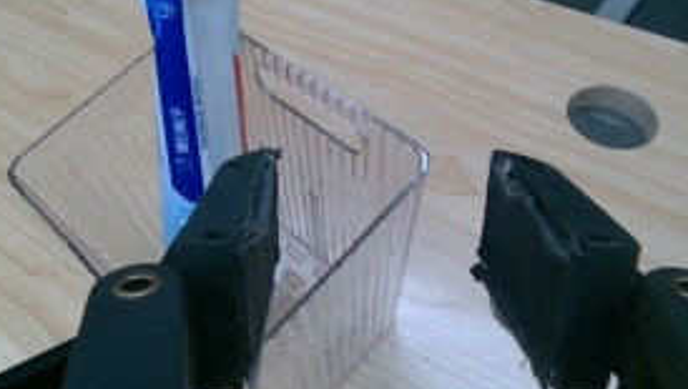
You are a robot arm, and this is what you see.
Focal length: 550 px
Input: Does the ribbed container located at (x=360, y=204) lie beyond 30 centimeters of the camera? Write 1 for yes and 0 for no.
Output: 0
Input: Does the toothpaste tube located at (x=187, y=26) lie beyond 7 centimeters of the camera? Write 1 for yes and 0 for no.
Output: 1
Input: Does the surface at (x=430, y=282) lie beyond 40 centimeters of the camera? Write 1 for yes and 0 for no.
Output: 0
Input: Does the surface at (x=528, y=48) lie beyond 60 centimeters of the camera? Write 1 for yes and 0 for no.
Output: 0
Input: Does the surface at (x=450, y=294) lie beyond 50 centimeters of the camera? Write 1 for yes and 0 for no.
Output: 0
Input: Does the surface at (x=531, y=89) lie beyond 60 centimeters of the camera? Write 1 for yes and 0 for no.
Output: 0
